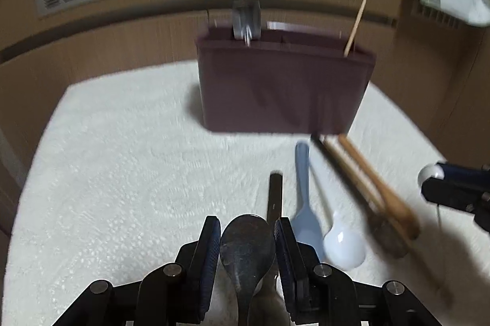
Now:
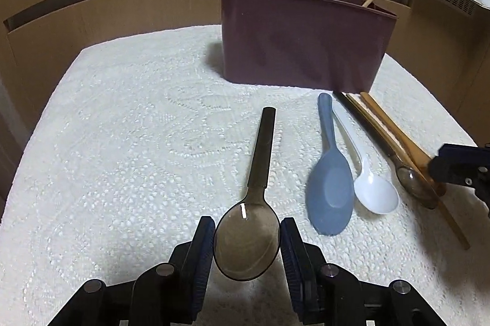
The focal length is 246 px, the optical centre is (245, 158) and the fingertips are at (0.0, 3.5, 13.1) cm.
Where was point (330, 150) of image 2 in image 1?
[303, 209]
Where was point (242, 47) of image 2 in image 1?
[220, 97]
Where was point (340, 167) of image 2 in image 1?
[311, 227]
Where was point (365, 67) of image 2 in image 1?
[346, 105]
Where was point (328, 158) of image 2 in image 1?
[300, 218]
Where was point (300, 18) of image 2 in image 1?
[276, 67]
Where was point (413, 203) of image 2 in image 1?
[383, 253]
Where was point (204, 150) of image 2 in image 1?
[185, 210]
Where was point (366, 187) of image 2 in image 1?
[337, 242]
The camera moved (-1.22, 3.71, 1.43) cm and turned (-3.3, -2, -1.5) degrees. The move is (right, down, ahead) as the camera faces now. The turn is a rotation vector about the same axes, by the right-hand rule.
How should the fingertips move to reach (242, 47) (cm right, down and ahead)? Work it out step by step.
Same point in image 1: (220, 97)
Lens distortion: too large to triangulate
Depth by eye ≈ 22.4 cm
Right of the camera ≈ -0.3 cm
Down from the camera ≈ -10.9 cm
Offset = (right, down, depth) - fingertips = (-0.3, -10.9, 22.4) - (0.0, 3.5, 13.1) = (-0.3, -14.4, 9.3) cm
Between the fingers? no
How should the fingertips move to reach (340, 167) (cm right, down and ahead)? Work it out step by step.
Same point in image 1: (311, 227)
Lens distortion: too large to triangulate
Depth by eye ≈ 16.5 cm
Right of the camera ≈ 6.8 cm
Down from the camera ≈ 0.6 cm
Offset = (right, down, depth) - fingertips = (6.8, 0.6, 16.5) - (0.0, 3.5, 13.1) = (6.8, -2.9, 3.4) cm
Between the fingers? no
